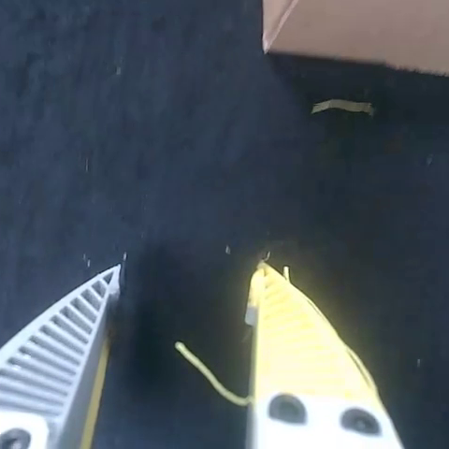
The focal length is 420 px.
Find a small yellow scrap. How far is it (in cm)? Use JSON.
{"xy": [342, 106], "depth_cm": 16.5}
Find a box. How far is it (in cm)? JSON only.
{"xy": [369, 34], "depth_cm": 14.6}
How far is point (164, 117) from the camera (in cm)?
15.6
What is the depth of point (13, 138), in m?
0.149
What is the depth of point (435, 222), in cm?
16.0
